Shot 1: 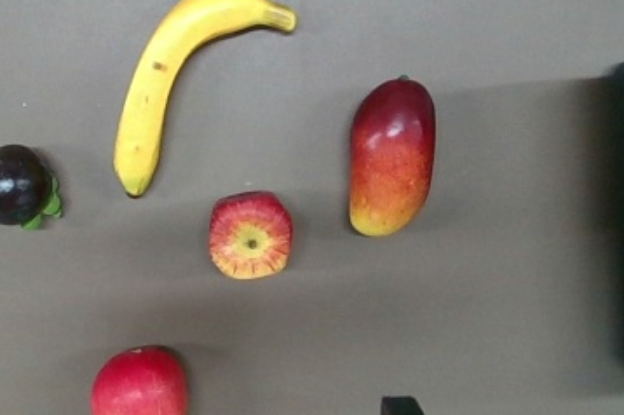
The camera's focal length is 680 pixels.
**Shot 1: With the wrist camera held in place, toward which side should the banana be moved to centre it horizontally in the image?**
Right

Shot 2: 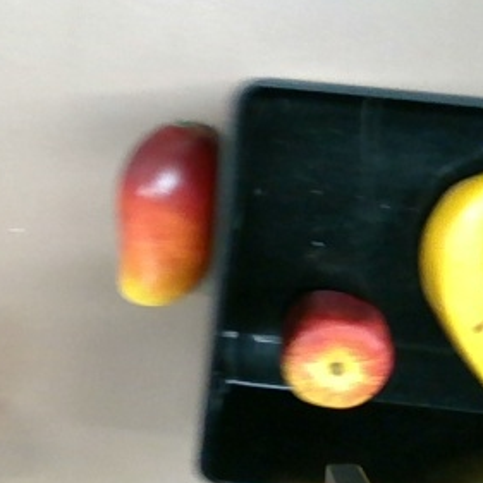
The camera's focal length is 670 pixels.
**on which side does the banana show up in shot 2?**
Right

